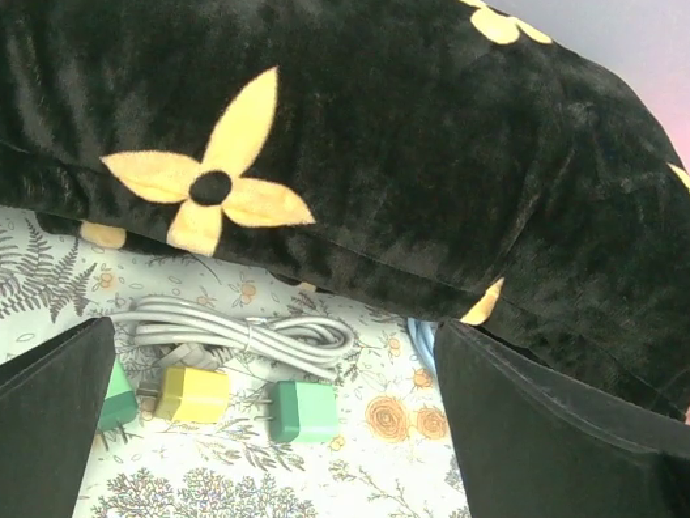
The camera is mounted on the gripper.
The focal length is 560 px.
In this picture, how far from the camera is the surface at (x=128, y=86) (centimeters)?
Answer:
34.1
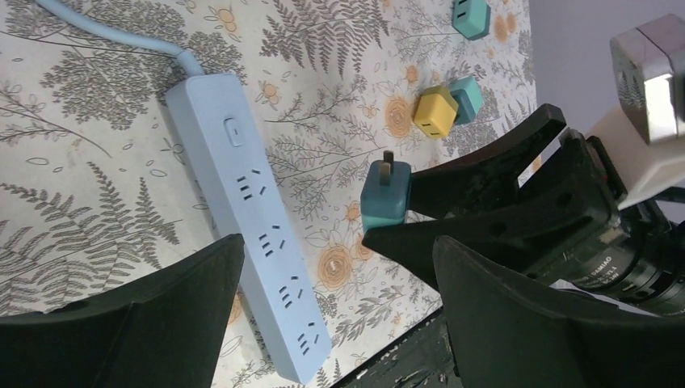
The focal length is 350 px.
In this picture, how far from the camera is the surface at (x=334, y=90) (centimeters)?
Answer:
31.9
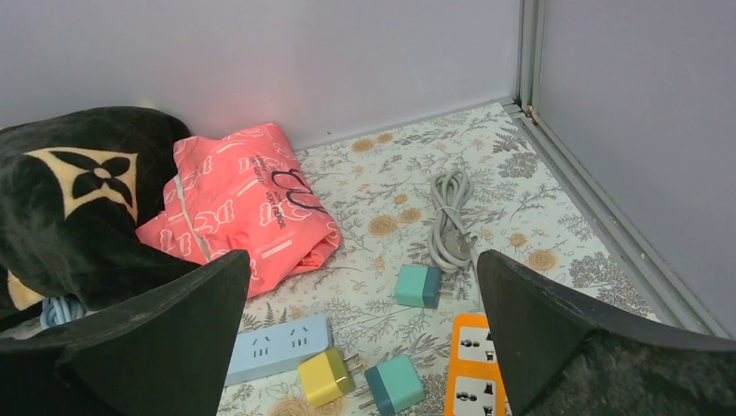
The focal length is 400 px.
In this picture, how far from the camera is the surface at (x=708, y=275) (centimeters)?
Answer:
39.8
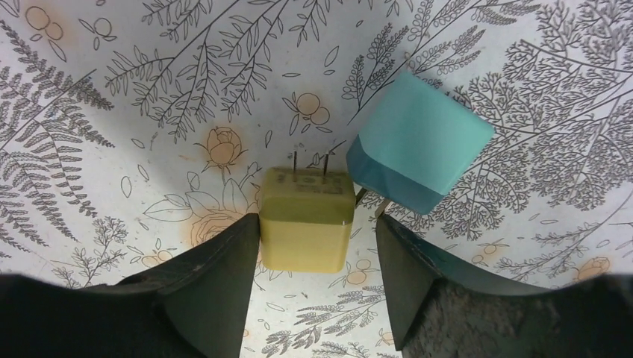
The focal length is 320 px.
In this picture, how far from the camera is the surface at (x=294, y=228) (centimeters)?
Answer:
13.8
